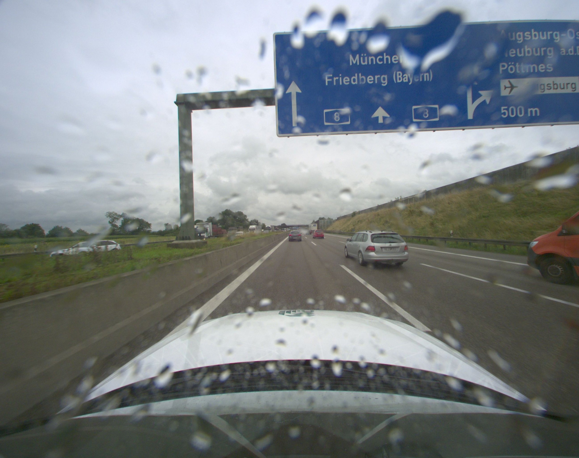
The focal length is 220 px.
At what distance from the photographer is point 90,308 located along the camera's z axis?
2602 mm

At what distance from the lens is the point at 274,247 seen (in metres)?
18.5

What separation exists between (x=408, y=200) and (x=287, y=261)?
153ft

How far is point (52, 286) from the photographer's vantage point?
98.3 inches

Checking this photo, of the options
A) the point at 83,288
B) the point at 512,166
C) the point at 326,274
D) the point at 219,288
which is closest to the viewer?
the point at 83,288

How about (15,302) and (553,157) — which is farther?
(553,157)

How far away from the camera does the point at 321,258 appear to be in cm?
1154

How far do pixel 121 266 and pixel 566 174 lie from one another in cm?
3104

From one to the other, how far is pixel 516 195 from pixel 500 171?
722 centimetres

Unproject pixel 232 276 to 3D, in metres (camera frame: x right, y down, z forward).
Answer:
(-1.97, 1.57, 7.04)

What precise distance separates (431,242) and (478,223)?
505cm

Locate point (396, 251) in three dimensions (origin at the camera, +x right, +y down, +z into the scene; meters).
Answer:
(3.36, 0.75, 7.07)

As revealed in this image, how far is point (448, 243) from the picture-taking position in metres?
18.3

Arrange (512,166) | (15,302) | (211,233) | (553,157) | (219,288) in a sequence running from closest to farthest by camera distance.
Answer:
(15,302) → (219,288) → (553,157) → (512,166) → (211,233)

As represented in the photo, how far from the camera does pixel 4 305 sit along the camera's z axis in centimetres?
192

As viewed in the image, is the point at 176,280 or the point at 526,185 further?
the point at 526,185

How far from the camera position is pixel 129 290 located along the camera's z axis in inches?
126

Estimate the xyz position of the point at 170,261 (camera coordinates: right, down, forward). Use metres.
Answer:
(-2.57, 0.69, 4.52)

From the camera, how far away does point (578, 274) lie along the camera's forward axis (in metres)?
5.35

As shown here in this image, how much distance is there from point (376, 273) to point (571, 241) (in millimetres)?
4789

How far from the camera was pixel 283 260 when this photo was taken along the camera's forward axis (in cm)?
1087

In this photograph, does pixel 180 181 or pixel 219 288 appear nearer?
pixel 219 288

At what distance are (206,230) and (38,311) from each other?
131 feet
